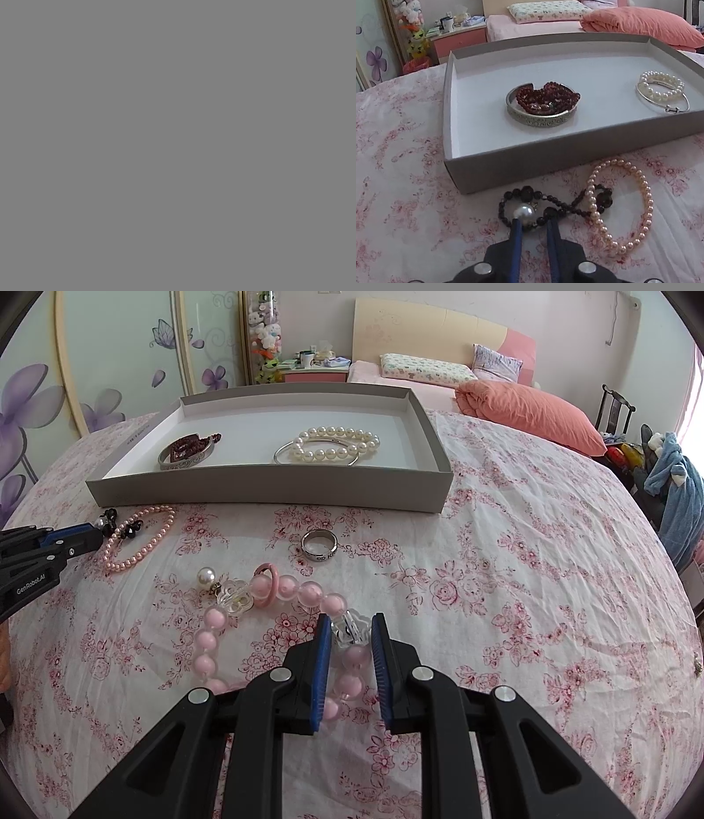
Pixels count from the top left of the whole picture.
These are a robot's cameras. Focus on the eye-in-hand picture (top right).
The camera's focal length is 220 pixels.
The spot at (455, 151) appears at a camera distance of 0.160 m.
The actual distance between the spot at (462, 244) and the grey tray at (571, 156) is close to 0.090 m.
Out of the spot at (462, 244) and the grey tray at (571, 156), the one further from the camera is the grey tray at (571, 156).
A string stretched from the spot at (479, 175) to the spot at (462, 153) would measure 0.045 m.
Of the spot at (462, 153) and the spot at (691, 259), the one farther from the camera is the spot at (462, 153).
The photo places the spot at (479, 175) at a depth of 0.133 m.
